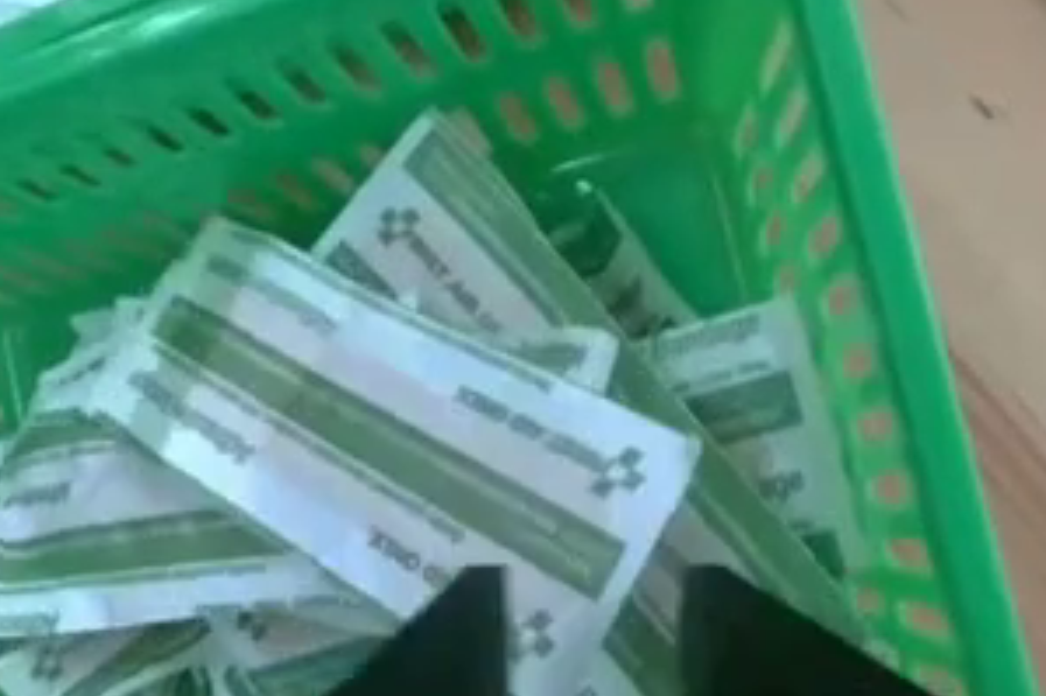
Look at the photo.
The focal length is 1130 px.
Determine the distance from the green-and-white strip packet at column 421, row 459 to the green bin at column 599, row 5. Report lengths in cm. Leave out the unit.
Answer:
5.9
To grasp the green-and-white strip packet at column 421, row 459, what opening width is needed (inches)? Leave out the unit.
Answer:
1.2
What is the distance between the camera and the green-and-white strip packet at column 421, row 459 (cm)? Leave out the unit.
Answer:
13.0
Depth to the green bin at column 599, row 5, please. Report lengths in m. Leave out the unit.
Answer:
0.137
